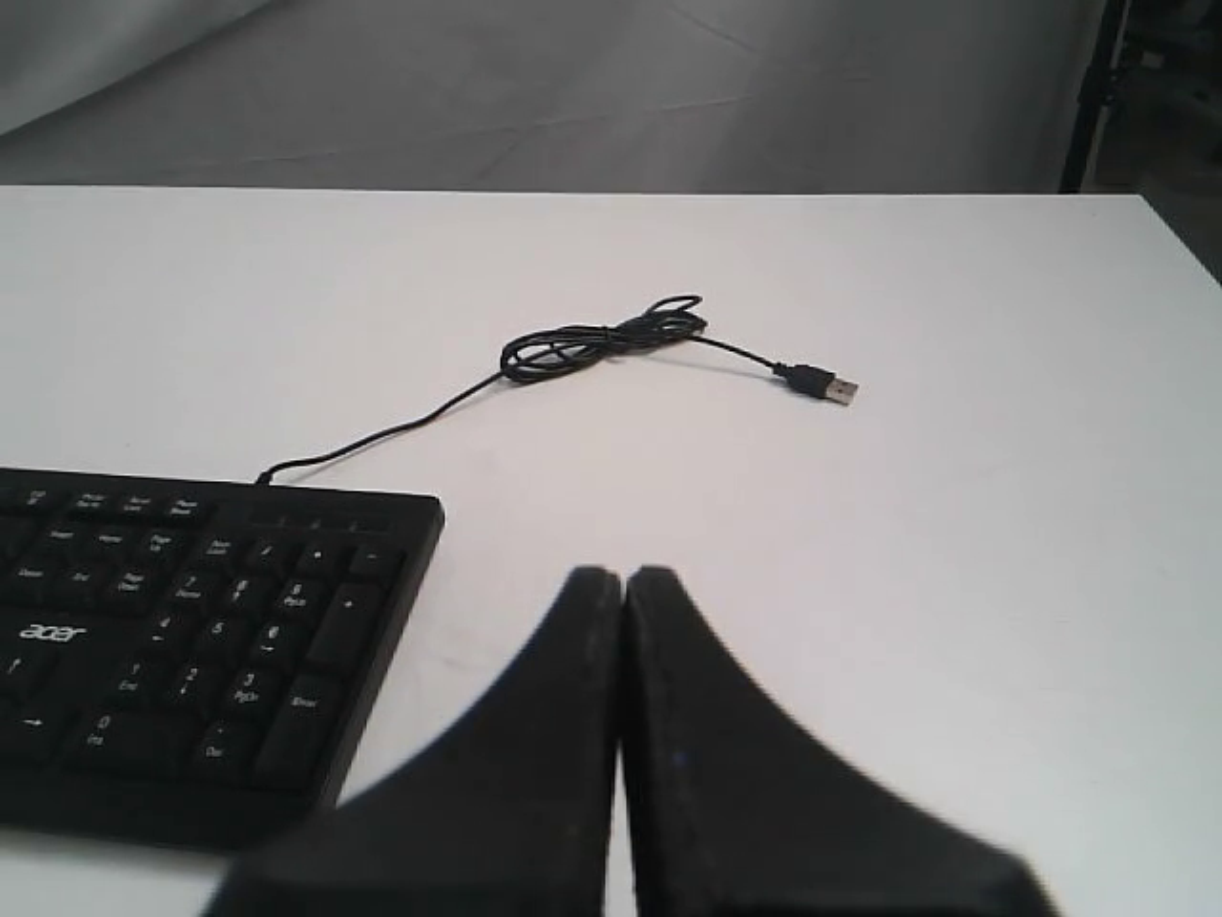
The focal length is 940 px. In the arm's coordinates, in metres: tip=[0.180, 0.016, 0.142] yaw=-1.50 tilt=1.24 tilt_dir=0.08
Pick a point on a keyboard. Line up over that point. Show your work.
Keyboard: pixel (193, 640)
Spot straight below the gripper: below the image
Gap right in the image ≈ -0.143 m
Gap up in the image ≈ 0.127 m
Image right, in the arm's axes = (cos(yaw), sin(yaw)) = (cos(-1.50), sin(-1.50)) = (0.071, -0.997)
Image up, in the arm's axes = (-sin(yaw), cos(yaw)) = (0.997, 0.071)
Move = gap right * image right + gap up * image up = -0.143 * (0.071, -0.997) + 0.127 * (0.997, 0.071) = (0.116, 0.152) m
Target = tip + move = (0.180, 0.016) + (0.116, 0.152) = (0.296, 0.168) m
Distance to move = sqrt(0.116^2 + 0.152^2) = 0.191 m
Lined up before moving (within 0.02 m)? 0.191 >= 0.02, so no
